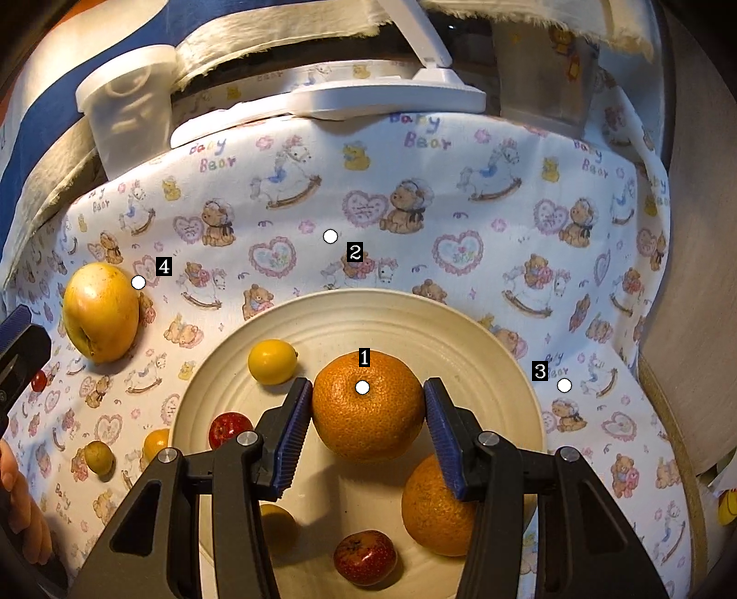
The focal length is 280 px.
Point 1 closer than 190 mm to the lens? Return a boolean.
true
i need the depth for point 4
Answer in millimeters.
Close to 203 mm.
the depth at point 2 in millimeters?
Point 2 sits about 183 mm away.
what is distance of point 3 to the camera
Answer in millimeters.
Looks like 189 mm.
